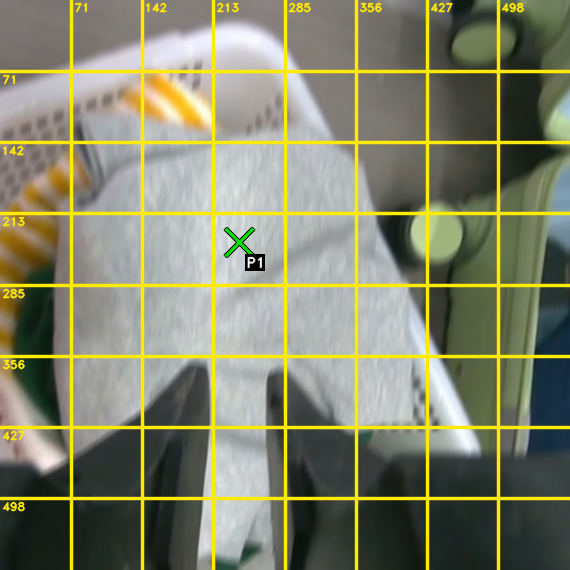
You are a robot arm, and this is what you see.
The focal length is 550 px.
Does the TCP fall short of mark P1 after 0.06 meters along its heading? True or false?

true

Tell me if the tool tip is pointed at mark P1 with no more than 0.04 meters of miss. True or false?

false

